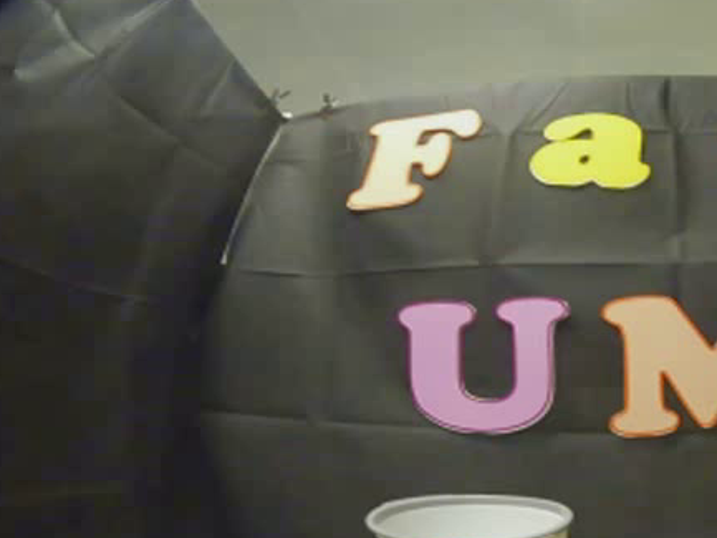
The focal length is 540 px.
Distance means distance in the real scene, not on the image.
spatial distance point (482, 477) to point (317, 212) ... 48.3 centimetres
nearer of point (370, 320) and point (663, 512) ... point (663, 512)
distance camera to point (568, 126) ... 66.2 centimetres
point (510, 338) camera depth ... 60.9 centimetres
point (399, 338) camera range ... 67.9 centimetres
